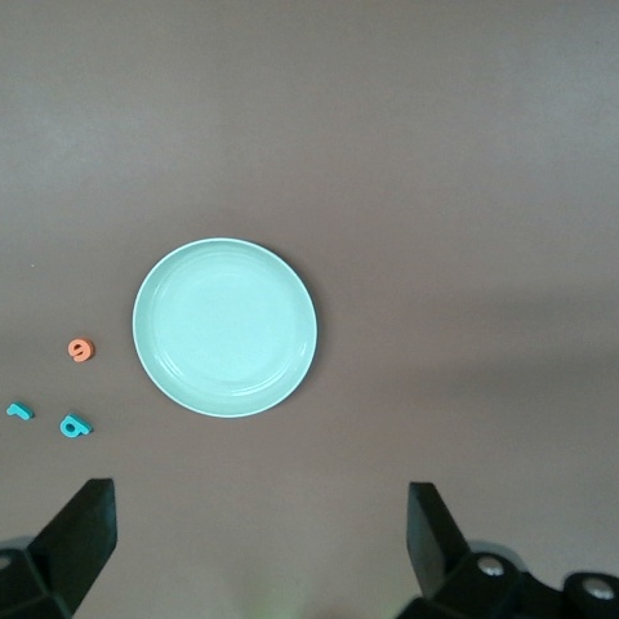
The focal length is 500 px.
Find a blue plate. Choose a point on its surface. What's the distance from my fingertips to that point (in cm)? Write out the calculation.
Where the fingertips would meet: pixel (266, 493), depth ≈ 16.4 cm
Blue plate: pixel (223, 312), depth ≈ 55.1 cm
Forward = object depth - fingertip depth = 55.1 - 16.4 = 38.7 cm
Right of the fingertips ≈ -7.3 cm
Down from the fingertips ≈ -5.8 cm
Distance = √(forward² + right² + down²) = √(38.7² + (-7.3)² + (-5.8)²) = 39.8 cm
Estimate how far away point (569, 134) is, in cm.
50.5
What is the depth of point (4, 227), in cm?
54.6
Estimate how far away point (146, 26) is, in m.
0.497
